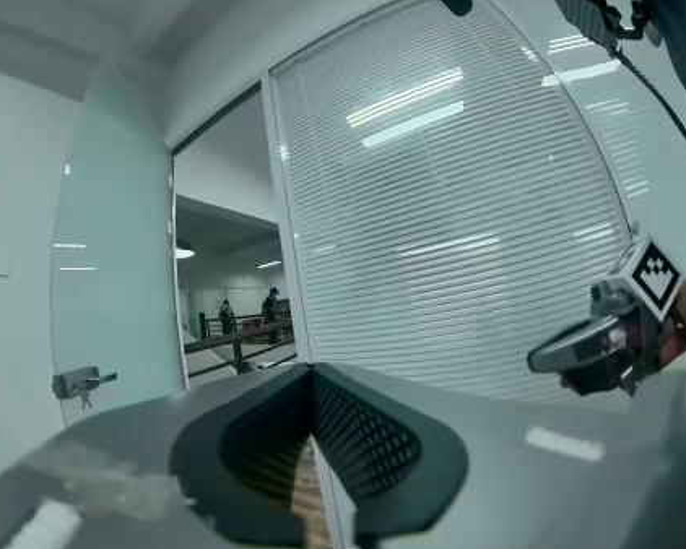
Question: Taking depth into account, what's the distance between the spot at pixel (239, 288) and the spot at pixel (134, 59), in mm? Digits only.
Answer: 3004

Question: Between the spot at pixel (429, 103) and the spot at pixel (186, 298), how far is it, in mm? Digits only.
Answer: 3211

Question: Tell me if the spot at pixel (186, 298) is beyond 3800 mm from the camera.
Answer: no

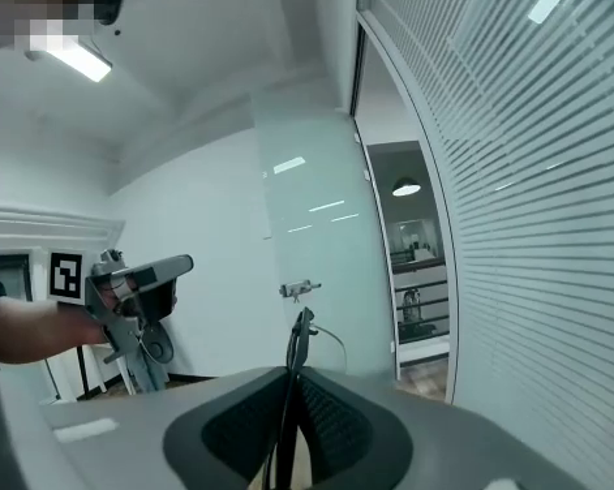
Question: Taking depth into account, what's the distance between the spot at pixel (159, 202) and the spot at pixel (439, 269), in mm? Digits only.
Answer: 3118

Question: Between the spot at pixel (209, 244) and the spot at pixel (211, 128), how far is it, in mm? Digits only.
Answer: 1311

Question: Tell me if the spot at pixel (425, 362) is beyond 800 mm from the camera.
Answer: yes

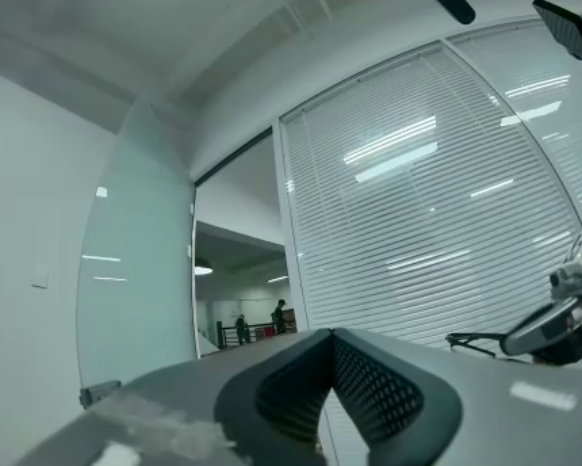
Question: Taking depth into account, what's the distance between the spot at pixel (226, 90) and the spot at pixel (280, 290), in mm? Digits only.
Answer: 3090

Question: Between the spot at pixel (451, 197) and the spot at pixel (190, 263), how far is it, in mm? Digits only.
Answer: 1589

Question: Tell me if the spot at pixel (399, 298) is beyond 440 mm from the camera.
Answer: yes

